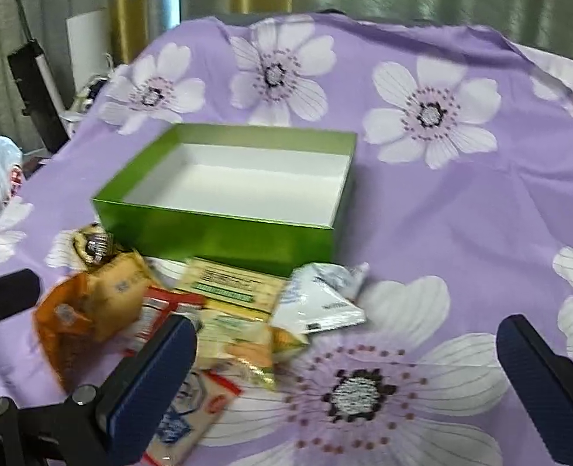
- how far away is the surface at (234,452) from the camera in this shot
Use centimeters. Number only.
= 21.5
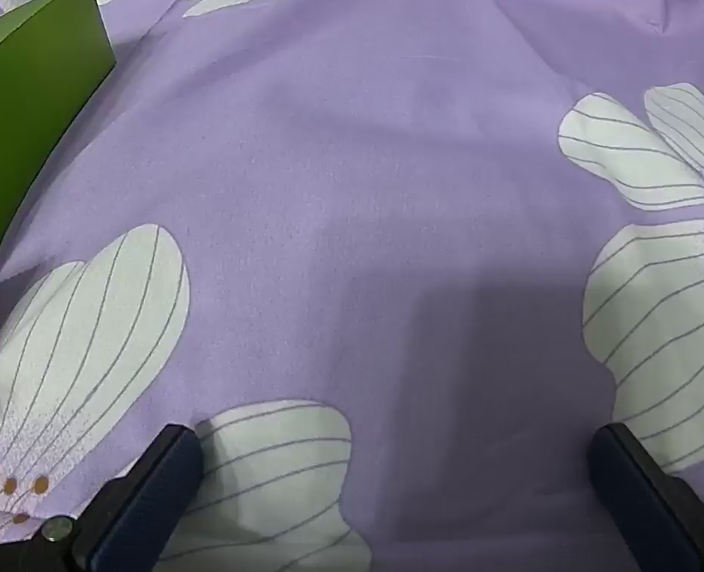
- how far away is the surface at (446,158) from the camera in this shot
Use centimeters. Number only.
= 15.8
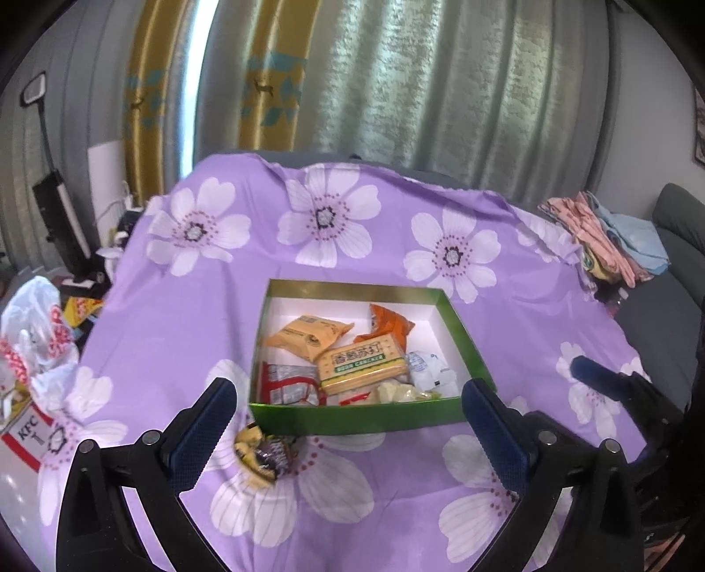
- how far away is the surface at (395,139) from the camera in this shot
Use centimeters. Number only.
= 84.5
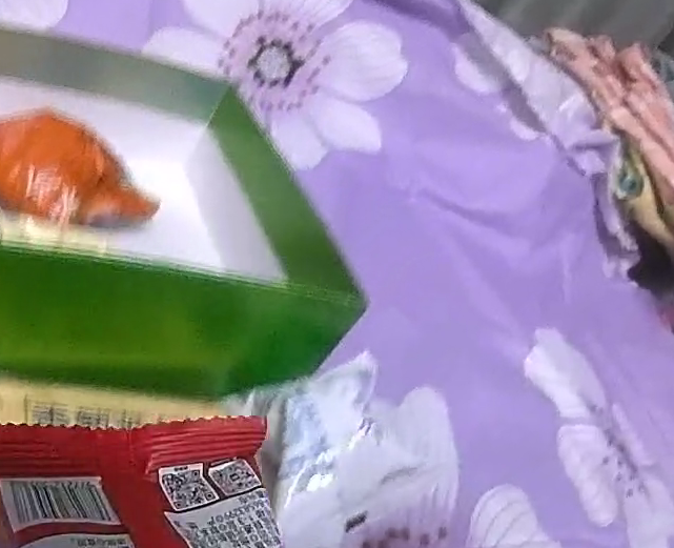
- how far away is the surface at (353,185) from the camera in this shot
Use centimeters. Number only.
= 53.3
